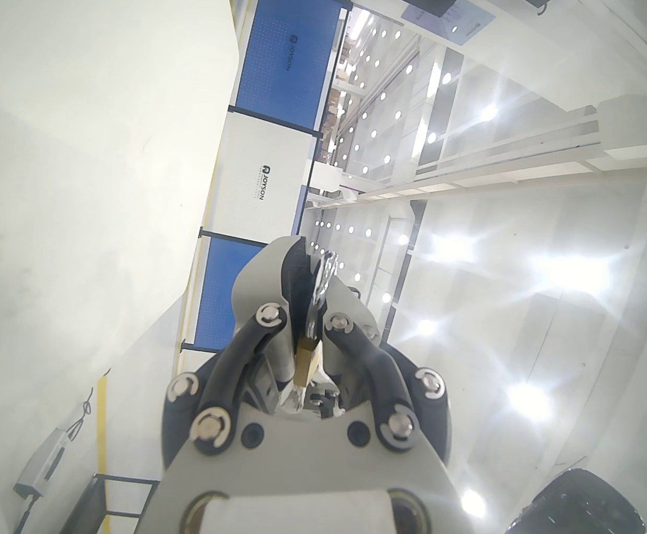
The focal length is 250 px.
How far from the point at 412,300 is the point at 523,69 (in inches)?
170.44

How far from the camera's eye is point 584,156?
10.962ft

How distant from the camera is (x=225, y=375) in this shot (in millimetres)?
71

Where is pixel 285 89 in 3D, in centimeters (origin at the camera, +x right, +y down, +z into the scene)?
(-42.5, -197.8, 269.2)

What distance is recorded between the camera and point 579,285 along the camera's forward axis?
3694 millimetres

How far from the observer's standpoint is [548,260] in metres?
3.983

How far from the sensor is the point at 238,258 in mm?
3015

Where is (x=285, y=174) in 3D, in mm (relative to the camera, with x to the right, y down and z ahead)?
(-439, -1081, 2886)

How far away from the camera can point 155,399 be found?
2.480 meters

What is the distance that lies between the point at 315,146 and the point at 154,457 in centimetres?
410.7

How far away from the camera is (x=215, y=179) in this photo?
9.205 ft

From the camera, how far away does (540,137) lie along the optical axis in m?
3.733

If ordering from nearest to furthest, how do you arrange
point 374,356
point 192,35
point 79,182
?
1. point 374,356
2. point 79,182
3. point 192,35

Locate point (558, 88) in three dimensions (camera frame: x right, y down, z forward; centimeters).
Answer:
(304.4, -230.5, 297.3)

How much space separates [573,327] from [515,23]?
13.795 ft

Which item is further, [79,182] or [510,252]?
[510,252]

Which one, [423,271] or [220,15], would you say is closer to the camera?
[220,15]

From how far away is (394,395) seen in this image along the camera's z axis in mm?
68

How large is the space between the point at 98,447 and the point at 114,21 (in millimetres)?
2263

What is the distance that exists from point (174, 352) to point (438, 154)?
571.2cm

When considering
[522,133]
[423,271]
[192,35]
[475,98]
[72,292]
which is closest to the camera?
[72,292]

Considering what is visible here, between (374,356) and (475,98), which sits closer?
(374,356)

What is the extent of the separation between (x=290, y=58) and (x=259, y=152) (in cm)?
107.4
